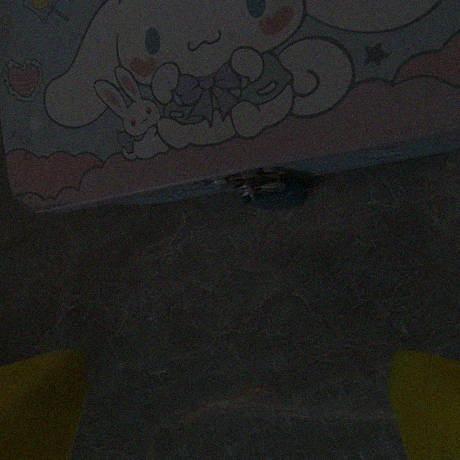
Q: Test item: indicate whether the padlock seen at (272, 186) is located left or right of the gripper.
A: right
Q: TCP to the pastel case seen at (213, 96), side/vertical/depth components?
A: left by 0.3 inches; up by 2.3 inches; forward by 1.9 inches
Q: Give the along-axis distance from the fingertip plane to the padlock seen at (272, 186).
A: 2.6 inches
